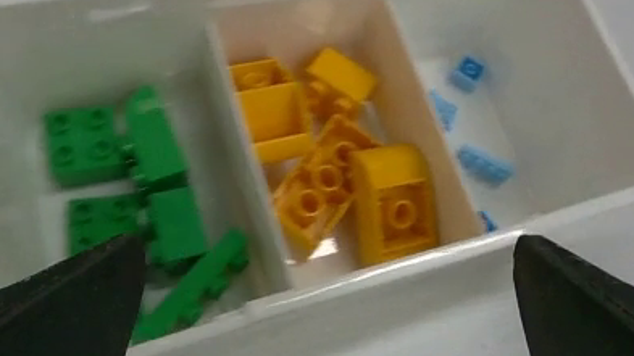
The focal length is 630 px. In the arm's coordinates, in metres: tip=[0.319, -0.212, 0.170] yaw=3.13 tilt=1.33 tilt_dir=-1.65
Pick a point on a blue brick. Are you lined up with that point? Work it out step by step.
Blue brick: at (467, 74)
Spot straight below the gripper: (293, 315)
Gap right in the image ≈ 0.107 m
Gap up in the image ≈ 0.164 m
Image right, in the arm's axes = (cos(yaw), sin(yaw)) = (cos(3.13), sin(3.13)) = (-1.000, 0.012)
Image up, in the arm's axes = (-sin(yaw), cos(yaw)) = (-0.012, -1.000)
Move = gap right · image right + gap up · image up = 0.107 · (-1.000, 0.012) + 0.164 · (-0.012, -1.000) = (-0.109, -0.163) m
Target = tip + move = (0.319, -0.212) + (-0.109, -0.163) = (0.210, -0.375) m
Length of the move = √((-0.109)² + (-0.163)²) = 0.196 m
Lined up (within 0.02 m)? 0.196 ≥ 0.02, so no
